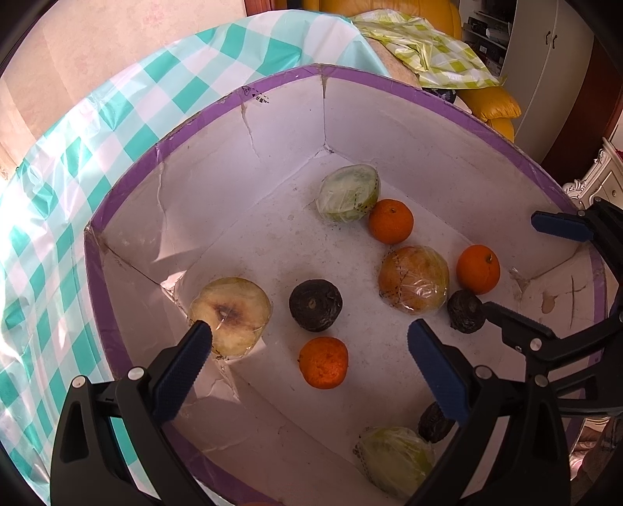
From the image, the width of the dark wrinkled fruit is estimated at 3.8 cm.
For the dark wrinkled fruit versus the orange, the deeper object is the dark wrinkled fruit.
